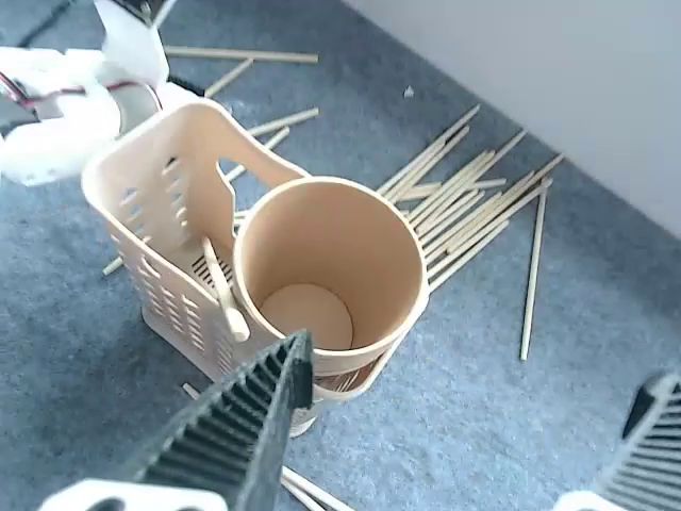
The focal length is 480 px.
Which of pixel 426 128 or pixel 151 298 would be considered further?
pixel 426 128

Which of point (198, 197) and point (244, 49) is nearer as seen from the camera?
point (198, 197)

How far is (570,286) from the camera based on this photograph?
445 millimetres

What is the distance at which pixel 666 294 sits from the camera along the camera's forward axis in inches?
18.32

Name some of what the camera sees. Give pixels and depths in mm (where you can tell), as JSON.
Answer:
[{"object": "cream slotted basket", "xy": [160, 212], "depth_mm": 308}, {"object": "chopstick", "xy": [226, 297]}, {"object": "wall", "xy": [554, 76], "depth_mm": 477}, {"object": "tan paper cup", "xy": [330, 267]}]

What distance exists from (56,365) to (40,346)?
0.02 m

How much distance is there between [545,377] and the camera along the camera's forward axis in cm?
39.5

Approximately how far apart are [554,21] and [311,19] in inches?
10.26

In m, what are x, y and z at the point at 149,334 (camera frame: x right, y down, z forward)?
(-0.134, 0.056, 0.346)

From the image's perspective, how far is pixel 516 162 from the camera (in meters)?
0.51

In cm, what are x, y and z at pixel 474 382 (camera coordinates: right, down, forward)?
(10.8, 9.9, 38.0)

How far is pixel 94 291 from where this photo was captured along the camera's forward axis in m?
0.35

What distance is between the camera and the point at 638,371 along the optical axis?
0.42 meters

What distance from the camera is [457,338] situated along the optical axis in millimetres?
396

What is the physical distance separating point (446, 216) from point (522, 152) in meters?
0.14

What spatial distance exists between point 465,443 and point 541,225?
22.8 centimetres

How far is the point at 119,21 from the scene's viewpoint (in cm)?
26.4
